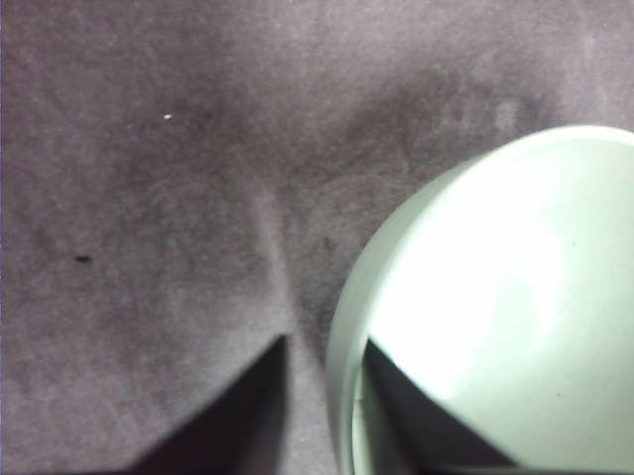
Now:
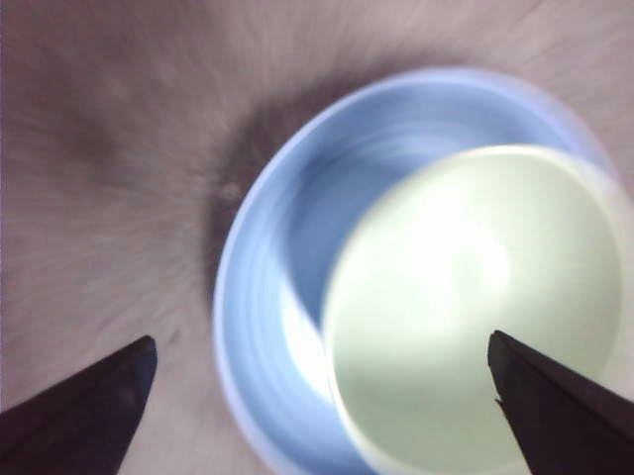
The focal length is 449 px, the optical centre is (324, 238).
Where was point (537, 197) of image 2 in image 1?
out of view
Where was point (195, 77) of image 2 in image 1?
out of view
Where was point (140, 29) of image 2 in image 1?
out of view
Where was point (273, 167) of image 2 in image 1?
out of view
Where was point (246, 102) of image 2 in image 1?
out of view
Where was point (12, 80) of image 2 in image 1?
out of view
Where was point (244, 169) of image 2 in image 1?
out of view
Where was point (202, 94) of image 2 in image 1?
out of view
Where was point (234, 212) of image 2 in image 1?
out of view
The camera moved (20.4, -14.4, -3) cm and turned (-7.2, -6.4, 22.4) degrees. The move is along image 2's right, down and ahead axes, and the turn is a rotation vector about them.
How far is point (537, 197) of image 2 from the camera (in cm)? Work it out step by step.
Match in image 1: out of view, so can't triangulate
Estimated depth ≈ 19.5 cm
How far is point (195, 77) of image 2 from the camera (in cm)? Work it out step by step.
Match in image 1: out of view, so can't triangulate
Estimated depth ≈ 19.2 cm
